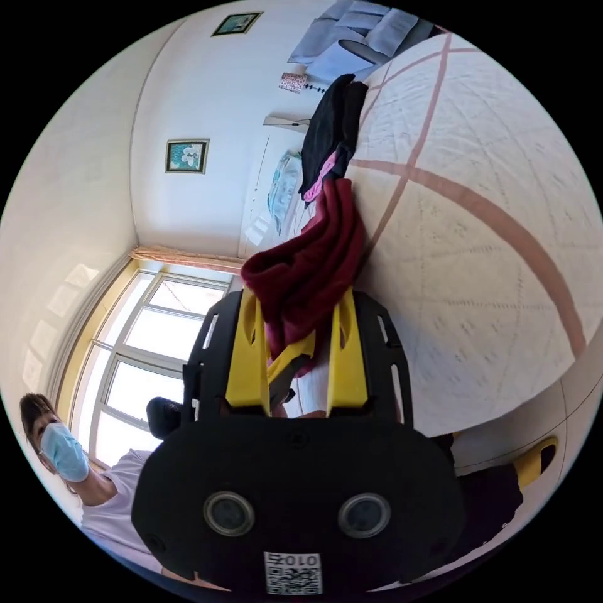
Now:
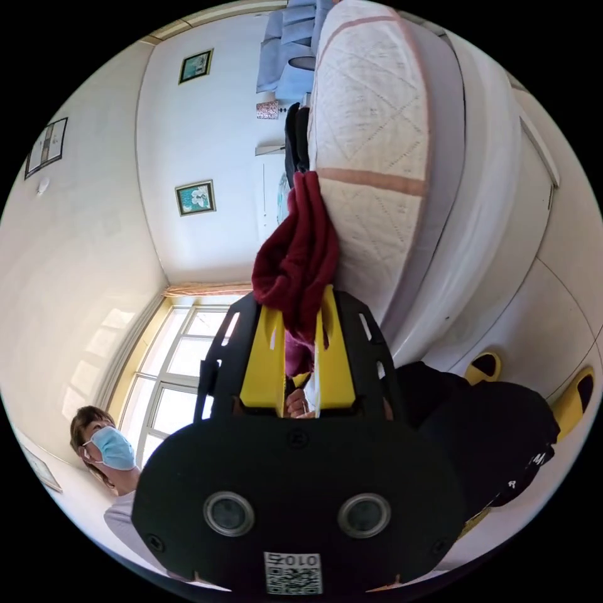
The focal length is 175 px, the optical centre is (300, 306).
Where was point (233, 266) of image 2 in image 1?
[210, 236]
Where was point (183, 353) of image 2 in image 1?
[143, 325]
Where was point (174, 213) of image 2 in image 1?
[159, 168]
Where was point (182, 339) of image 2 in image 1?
[143, 308]
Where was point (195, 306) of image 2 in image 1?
[162, 274]
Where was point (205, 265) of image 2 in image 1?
[180, 230]
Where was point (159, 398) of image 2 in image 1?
[113, 372]
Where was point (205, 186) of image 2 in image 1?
[200, 144]
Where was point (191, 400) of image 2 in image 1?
[146, 377]
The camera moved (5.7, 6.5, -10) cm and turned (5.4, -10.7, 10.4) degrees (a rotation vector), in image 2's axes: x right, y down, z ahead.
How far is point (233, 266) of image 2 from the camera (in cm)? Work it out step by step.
Same point in image 1: (210, 236)
Lens distortion: too large to triangulate
Estimated depth ~ 238.3 cm
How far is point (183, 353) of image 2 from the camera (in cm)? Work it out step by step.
Same point in image 1: (143, 325)
Lens distortion: too large to triangulate
Estimated depth ~ 198.9 cm
